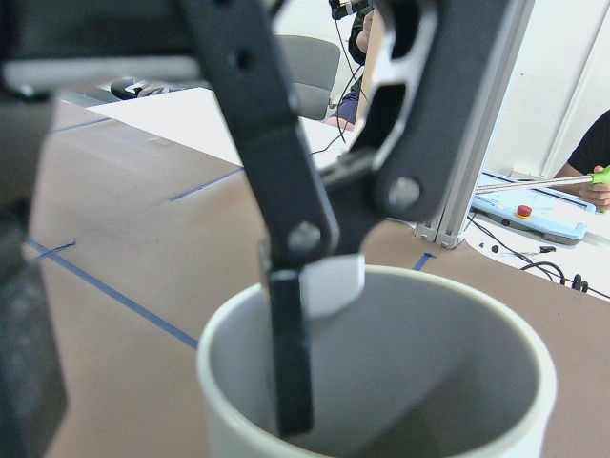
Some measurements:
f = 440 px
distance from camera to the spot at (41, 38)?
6.2 centimeters

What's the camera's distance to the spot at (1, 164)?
6.0 centimeters

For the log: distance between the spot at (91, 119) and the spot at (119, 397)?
80.6 centimeters

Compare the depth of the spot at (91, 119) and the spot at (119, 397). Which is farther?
The spot at (91, 119)

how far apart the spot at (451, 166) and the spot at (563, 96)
249.7 centimeters

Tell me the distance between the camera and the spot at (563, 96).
216.2 centimeters

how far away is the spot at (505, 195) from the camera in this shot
105.4 centimeters

